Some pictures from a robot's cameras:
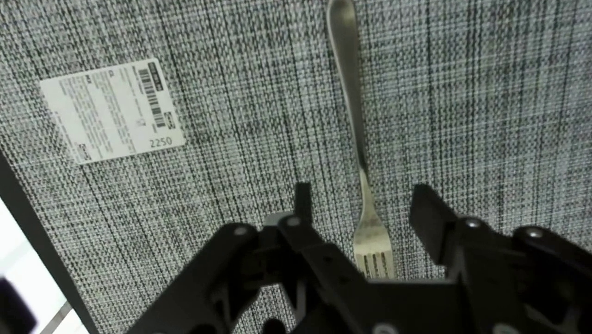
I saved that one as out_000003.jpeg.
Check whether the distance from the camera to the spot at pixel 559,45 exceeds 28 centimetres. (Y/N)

N

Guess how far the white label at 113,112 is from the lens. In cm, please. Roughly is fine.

17 centimetres

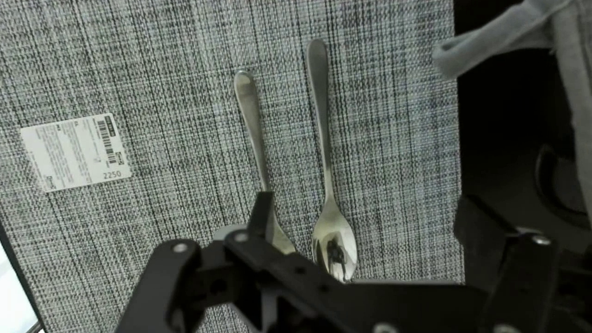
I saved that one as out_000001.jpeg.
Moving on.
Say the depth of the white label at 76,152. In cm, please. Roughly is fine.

23 centimetres

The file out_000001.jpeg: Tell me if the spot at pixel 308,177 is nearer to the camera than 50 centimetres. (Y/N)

Y

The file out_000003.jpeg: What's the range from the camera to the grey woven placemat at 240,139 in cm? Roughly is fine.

18 centimetres

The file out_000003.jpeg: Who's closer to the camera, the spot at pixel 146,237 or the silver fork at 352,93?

the silver fork at 352,93

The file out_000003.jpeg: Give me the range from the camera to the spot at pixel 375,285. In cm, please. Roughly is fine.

9 centimetres

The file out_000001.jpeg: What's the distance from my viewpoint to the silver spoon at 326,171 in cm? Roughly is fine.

24 centimetres

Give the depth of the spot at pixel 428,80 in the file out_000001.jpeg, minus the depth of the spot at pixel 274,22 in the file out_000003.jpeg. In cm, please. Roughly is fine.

8 centimetres

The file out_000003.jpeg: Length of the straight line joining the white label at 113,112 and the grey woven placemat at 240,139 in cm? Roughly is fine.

6 centimetres

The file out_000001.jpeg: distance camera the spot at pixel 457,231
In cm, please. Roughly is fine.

16 centimetres

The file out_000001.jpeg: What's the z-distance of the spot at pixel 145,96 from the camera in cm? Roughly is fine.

22 centimetres

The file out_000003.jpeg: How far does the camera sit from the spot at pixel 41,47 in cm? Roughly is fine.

16 centimetres

